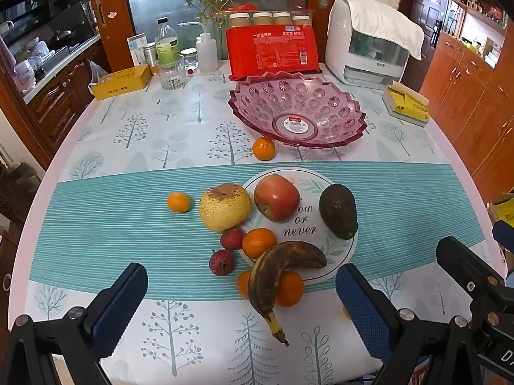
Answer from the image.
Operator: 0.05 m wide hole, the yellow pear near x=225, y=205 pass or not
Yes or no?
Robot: no
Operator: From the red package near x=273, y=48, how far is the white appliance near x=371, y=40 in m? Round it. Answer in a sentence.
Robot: The straight-line distance between the red package near x=273, y=48 and the white appliance near x=371, y=40 is 0.30 m.
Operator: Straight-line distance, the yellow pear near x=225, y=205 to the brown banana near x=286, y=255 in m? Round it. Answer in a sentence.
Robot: The real-world distance between the yellow pear near x=225, y=205 and the brown banana near x=286, y=255 is approximately 0.10 m.
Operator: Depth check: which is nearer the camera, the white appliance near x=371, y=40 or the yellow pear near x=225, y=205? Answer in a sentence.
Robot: Between the white appliance near x=371, y=40 and the yellow pear near x=225, y=205, the one more in the foreground is the yellow pear.
